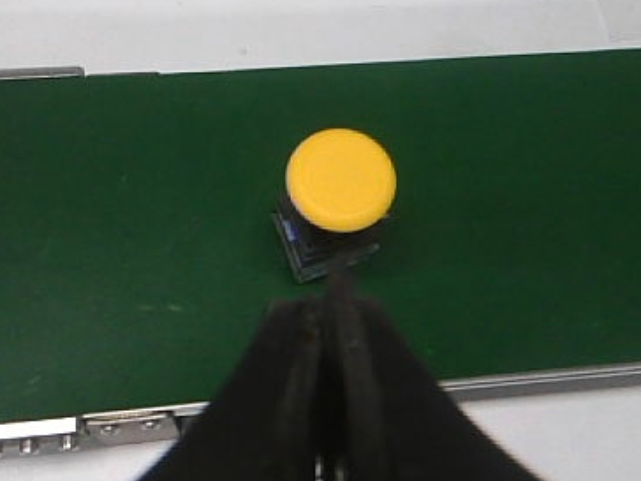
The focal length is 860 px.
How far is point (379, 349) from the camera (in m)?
0.095
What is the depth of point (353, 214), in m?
0.313
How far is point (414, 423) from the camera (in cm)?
7.9
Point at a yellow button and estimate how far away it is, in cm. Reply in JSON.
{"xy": [340, 177], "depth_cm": 31.7}
